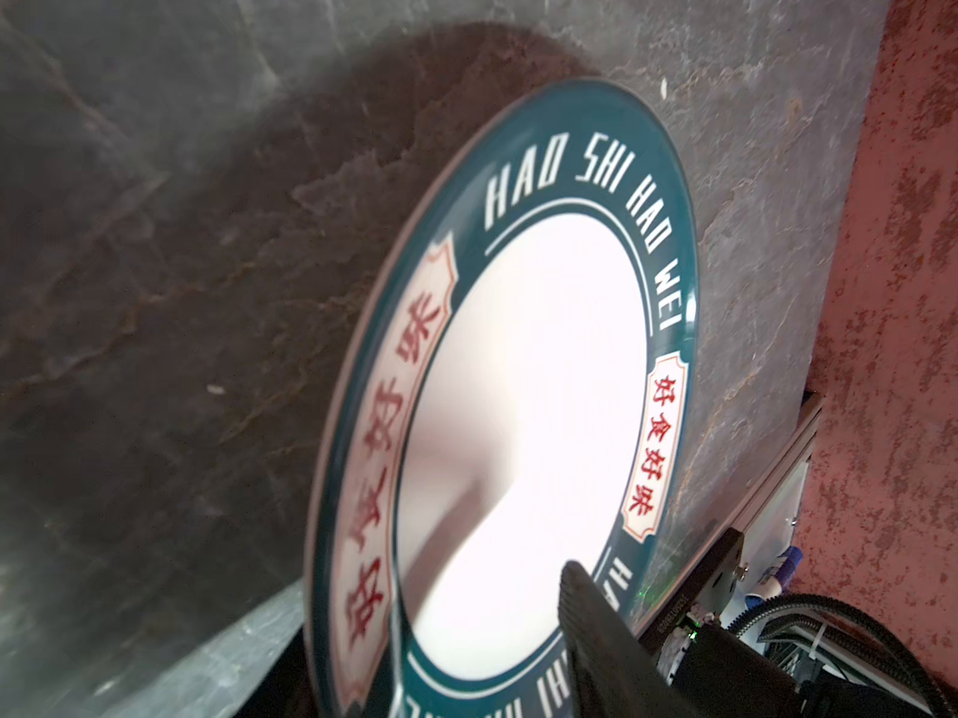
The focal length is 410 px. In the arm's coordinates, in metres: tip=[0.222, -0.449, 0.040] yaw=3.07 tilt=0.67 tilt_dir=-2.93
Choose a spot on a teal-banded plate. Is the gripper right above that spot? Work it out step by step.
Teal-banded plate: at (500, 453)
Spot straight below the gripper: (414, 541)
Gap right in the image ~ 0.031 m
Gap up in the image ~ 0.013 m
Image right, in the arm's axes = (cos(yaw), sin(yaw)) = (cos(3.07), sin(3.07)) = (-0.997, 0.072)
Image up, in the arm's axes = (-sin(yaw), cos(yaw)) = (-0.072, -0.997)
Move = gap right * image right + gap up * image up = 0.031 * (-0.997, 0.072) + 0.013 * (-0.072, -0.997) = (-0.032, -0.011) m
Target = tip + move = (0.222, -0.449) + (-0.032, -0.011) = (0.190, -0.460) m
Length of the move = sqrt((-0.032)**2 + (-0.011)**2) = 0.034 m
Lined up (within 0.02 m)? 0.034 >= 0.02, so no
